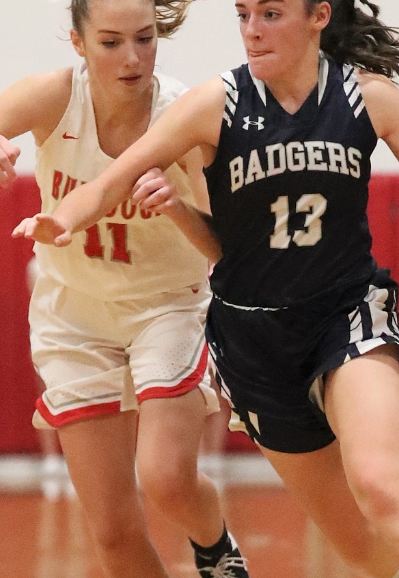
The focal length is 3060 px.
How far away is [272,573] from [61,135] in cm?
487

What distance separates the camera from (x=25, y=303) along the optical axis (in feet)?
66.6

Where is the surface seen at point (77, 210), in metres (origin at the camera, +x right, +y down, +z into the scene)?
(-0.23, -0.15, 5.86)

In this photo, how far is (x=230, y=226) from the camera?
616 cm

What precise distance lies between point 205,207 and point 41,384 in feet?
42.4

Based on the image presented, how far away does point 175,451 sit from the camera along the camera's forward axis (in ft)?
21.5

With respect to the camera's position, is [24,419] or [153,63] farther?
[24,419]

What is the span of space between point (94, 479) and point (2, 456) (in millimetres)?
13859

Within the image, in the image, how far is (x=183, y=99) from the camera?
6069mm

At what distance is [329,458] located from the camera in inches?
250

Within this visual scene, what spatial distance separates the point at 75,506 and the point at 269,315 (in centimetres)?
1029

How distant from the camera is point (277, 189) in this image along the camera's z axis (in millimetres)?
5972

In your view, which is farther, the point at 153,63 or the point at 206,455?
the point at 206,455

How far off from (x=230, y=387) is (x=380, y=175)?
1400 cm

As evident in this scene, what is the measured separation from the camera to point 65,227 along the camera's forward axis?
18.9ft

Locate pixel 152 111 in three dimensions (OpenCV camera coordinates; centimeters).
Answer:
(-10, -40, 685)

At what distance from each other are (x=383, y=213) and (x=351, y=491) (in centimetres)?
1405

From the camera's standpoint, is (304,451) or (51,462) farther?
(51,462)

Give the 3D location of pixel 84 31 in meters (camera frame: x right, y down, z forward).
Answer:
(-0.25, -0.55, 6.57)

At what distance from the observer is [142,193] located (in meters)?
5.84

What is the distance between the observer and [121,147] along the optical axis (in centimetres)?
680
